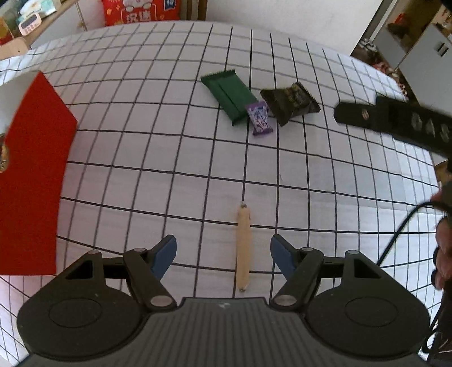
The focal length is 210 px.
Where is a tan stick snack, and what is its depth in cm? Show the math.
Location: (243, 246)
Opposite edges: (243, 203), (243, 291)
Span in pixels = 291 - 203 = 88 px
Physical span ≈ 8.7 cm
Distance from the camera = focal length · physical span / span in pixels = 210 · 8.7 / 88 = 20.8 cm
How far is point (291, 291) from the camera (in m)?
0.064
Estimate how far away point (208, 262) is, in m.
0.195
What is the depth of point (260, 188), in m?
0.224
